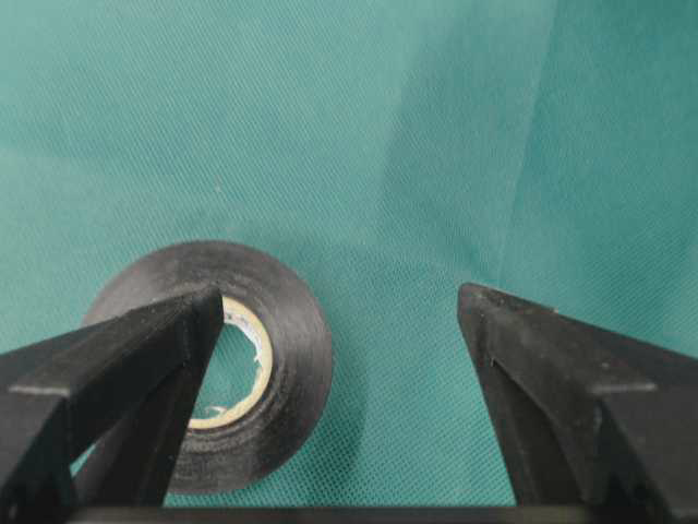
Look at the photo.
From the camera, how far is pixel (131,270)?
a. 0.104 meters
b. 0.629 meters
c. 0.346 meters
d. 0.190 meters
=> d
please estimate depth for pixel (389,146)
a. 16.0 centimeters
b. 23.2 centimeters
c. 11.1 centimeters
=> b
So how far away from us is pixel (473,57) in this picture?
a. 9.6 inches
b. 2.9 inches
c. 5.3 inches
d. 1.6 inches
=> a
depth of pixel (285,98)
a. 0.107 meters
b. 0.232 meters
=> b
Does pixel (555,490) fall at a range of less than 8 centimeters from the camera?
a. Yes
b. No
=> b
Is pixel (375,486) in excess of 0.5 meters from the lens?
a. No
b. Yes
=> a
